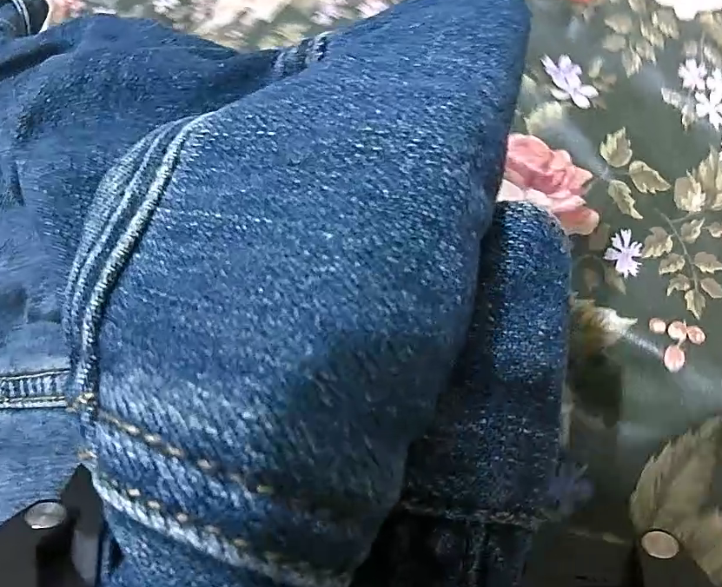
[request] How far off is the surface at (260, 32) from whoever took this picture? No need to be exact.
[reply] 0.24 m
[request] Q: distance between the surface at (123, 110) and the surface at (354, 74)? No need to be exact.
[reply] 0.08 m
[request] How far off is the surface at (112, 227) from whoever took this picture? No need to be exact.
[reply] 0.07 m
